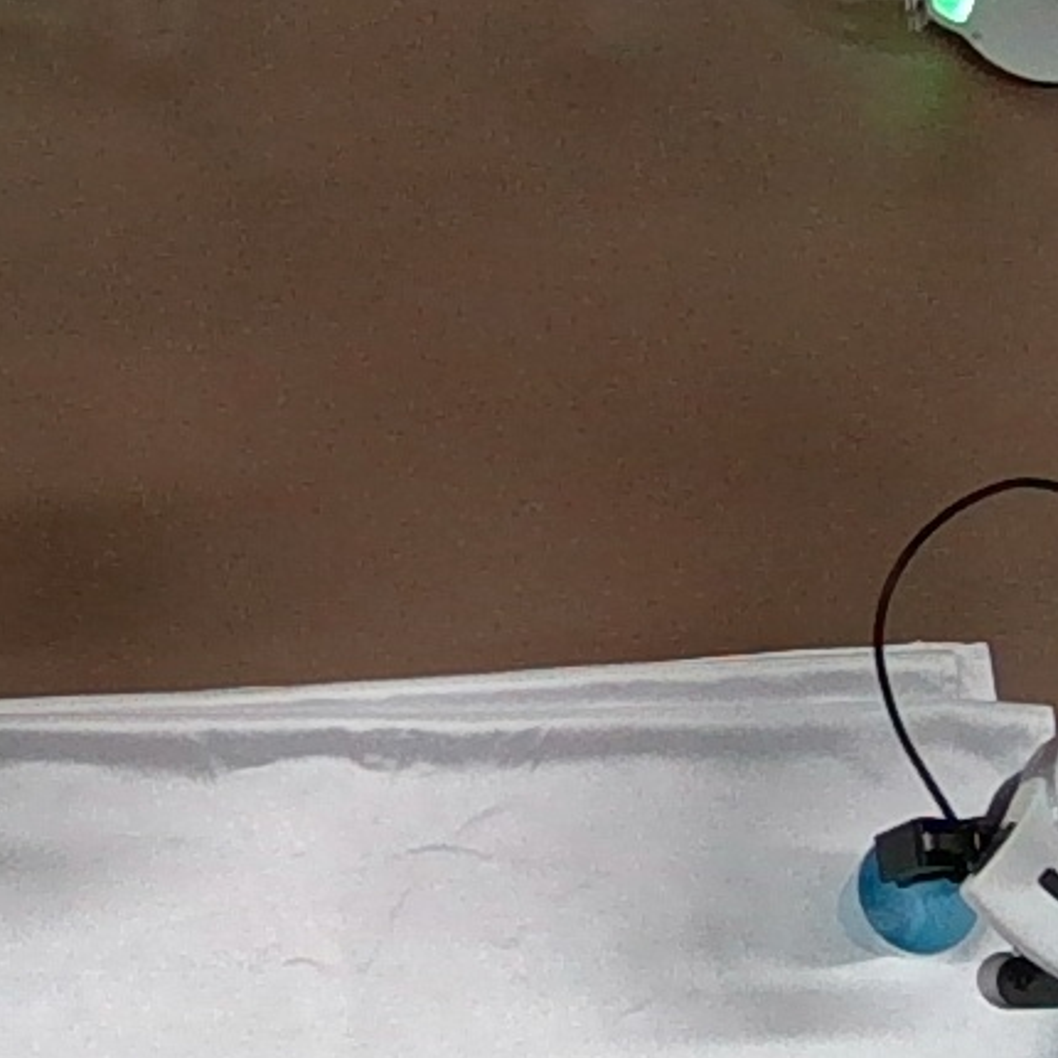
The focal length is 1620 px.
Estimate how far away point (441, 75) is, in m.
1.25
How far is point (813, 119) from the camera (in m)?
1.25
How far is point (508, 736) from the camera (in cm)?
106.6
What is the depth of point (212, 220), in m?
1.23
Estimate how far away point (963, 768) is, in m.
1.06
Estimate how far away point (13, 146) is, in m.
1.26
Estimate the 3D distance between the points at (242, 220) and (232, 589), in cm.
29.7
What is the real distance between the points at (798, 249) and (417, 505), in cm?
35.2
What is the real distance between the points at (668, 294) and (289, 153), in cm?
30.6
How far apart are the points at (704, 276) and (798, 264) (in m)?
0.07
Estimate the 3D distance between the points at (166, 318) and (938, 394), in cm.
56.3
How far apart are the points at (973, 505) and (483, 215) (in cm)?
41.3
